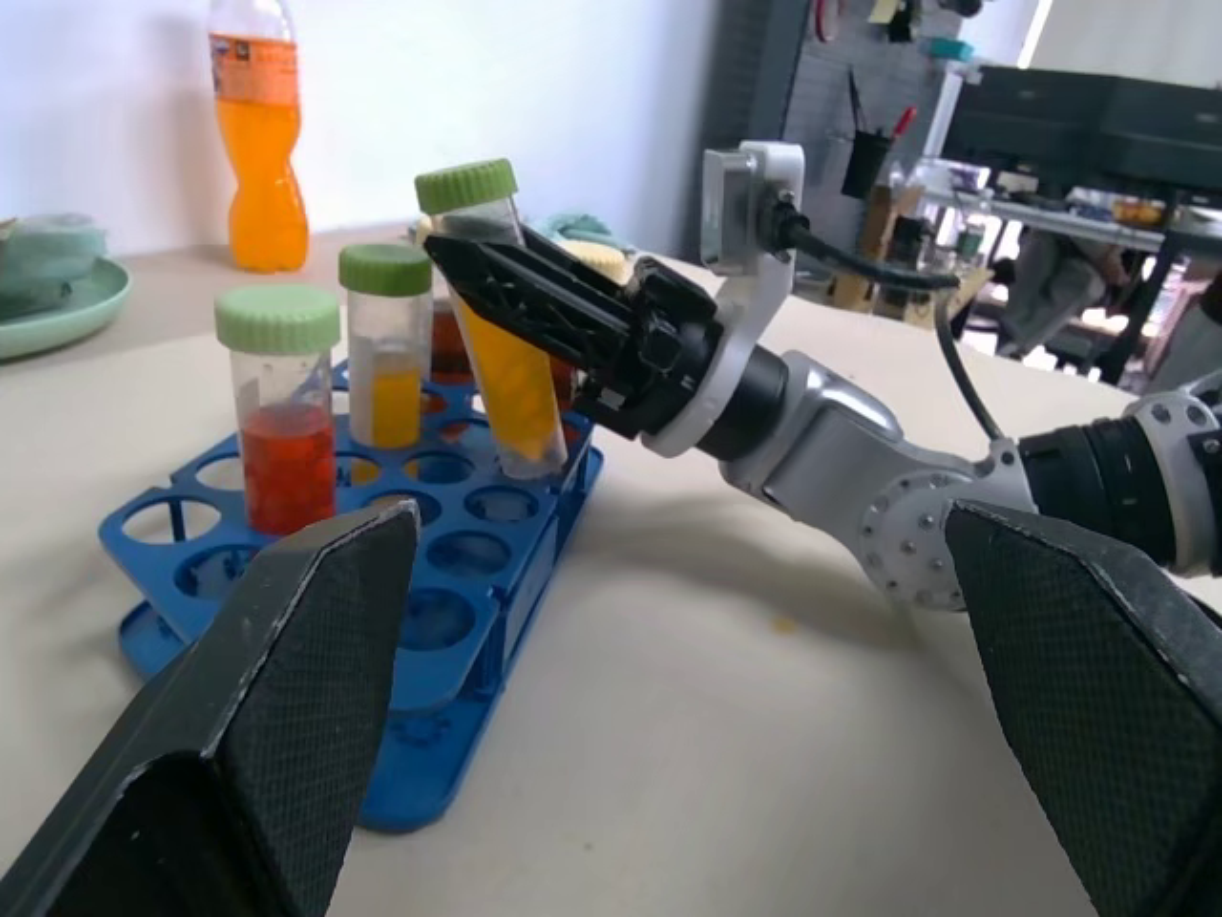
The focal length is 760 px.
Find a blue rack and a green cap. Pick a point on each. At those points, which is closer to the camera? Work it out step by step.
Blue rack: at (493, 535), depth ≈ 25.1 cm
Green cap: at (281, 319), depth ≈ 20.5 cm
Depths: 20.5 < 25.1
Closer: green cap
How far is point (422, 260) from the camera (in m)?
0.270
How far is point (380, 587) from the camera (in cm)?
8.7
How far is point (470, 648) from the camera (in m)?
0.201
